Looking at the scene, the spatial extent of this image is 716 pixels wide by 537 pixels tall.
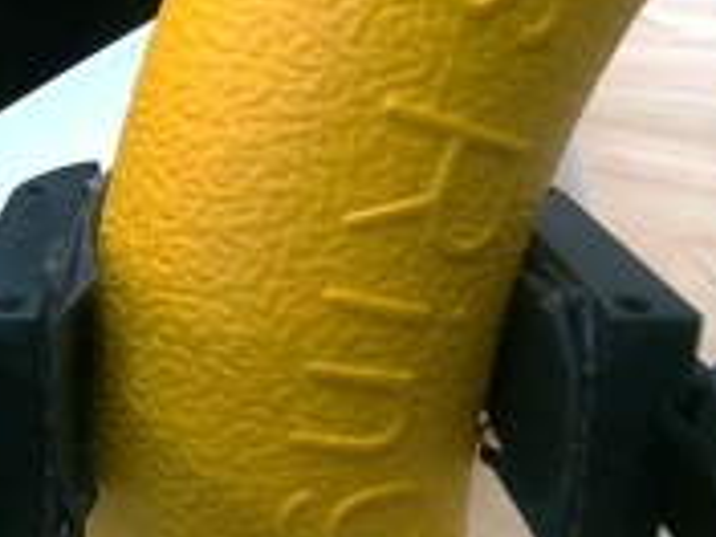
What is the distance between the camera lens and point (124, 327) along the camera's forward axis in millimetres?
80

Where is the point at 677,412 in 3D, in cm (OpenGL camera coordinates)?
(2.6, -1.2, -8.0)

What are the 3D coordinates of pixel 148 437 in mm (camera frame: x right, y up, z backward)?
(-19, -15, -80)

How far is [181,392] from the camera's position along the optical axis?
0.08 m

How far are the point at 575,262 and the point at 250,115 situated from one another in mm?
33

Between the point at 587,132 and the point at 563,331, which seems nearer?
the point at 563,331

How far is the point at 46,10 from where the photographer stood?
135.9 cm

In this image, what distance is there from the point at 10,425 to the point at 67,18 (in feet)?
4.80

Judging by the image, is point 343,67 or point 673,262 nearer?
point 343,67

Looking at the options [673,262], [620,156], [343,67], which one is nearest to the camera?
[343,67]

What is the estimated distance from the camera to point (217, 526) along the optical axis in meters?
0.08

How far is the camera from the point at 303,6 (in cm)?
6.9

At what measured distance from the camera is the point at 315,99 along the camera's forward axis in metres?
0.07

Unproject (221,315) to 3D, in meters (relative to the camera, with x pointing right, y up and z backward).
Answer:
(-0.012, -0.004, -0.075)

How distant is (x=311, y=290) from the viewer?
7.4 cm

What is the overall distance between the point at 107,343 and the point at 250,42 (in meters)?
0.03

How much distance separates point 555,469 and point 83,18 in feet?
4.87

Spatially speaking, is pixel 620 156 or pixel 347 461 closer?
pixel 347 461

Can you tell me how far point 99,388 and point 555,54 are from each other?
0.165ft

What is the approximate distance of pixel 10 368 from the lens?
70 millimetres

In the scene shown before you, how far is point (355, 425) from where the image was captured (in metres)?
0.08

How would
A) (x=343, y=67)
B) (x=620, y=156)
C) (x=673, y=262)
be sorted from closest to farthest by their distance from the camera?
(x=343, y=67) < (x=673, y=262) < (x=620, y=156)
